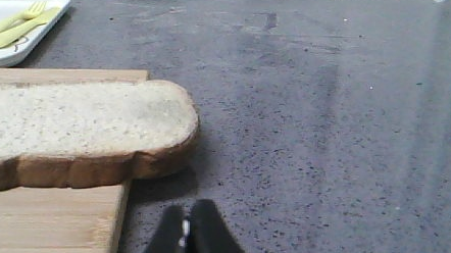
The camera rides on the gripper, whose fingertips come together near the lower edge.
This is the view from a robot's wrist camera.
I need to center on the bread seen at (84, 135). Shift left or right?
left
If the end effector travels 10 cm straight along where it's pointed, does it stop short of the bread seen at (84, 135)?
yep
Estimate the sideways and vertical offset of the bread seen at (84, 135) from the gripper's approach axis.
left: 6.0 cm / down: 4.4 cm
